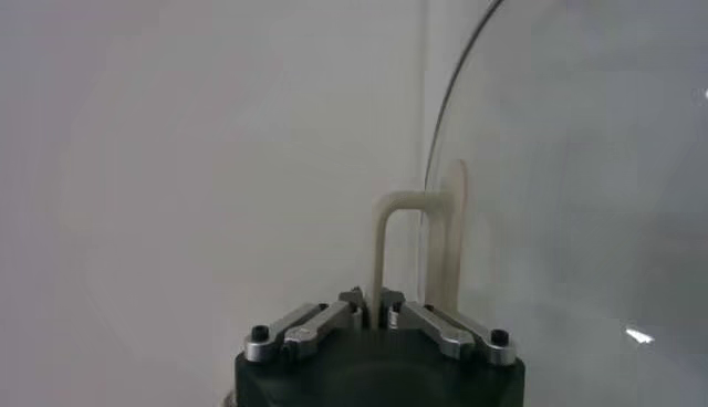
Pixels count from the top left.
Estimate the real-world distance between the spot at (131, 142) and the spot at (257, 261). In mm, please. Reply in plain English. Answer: Just about 255 mm.
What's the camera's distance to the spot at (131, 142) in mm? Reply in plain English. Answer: About 532 mm from the camera.
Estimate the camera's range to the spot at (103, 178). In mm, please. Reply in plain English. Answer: Roughly 535 mm from the viewpoint.
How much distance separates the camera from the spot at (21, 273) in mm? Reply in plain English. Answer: I'd estimate 543 mm.
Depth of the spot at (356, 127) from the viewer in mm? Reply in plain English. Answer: 552 mm, roughly.
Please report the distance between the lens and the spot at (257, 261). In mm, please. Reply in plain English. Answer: Looks like 564 mm.
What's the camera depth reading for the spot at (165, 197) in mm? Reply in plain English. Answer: The depth is 544 mm.
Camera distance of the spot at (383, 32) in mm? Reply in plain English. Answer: Somewhere near 538 mm.
